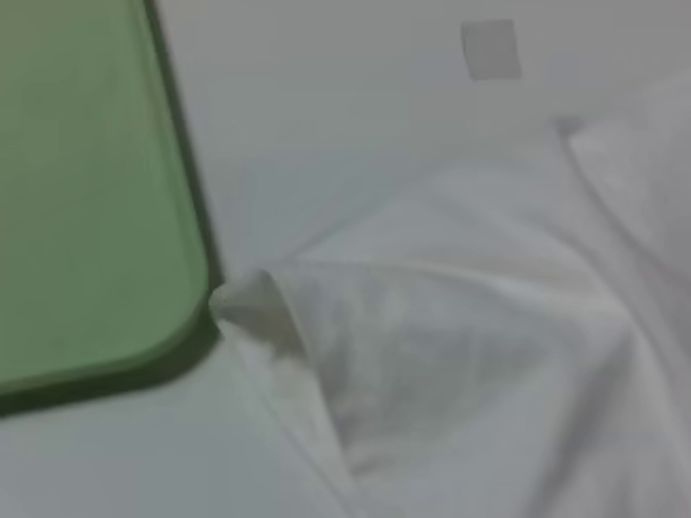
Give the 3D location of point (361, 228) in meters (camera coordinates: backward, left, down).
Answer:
(-0.440, -0.005, -0.010)

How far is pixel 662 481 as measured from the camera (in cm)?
39.0

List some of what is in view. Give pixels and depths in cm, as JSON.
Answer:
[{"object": "white T-shirt", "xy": [656, 422], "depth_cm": 40.0}]

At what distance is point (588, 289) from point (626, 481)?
6.9cm

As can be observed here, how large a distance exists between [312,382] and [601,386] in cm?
9.1

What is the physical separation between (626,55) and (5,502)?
0.278 m

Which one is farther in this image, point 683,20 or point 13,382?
point 683,20

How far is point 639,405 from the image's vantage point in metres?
0.404

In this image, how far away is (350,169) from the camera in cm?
45.6

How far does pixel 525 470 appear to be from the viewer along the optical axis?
39.0 cm

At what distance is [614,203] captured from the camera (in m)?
0.445

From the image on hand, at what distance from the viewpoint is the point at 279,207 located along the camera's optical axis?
17.52 inches

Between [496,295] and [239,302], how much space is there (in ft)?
0.280

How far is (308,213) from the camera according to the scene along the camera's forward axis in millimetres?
444

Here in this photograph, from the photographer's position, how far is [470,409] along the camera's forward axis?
0.402 meters

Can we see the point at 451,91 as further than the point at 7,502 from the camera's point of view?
Yes

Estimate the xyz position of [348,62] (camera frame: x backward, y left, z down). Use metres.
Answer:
(-0.484, -0.001, -0.073)
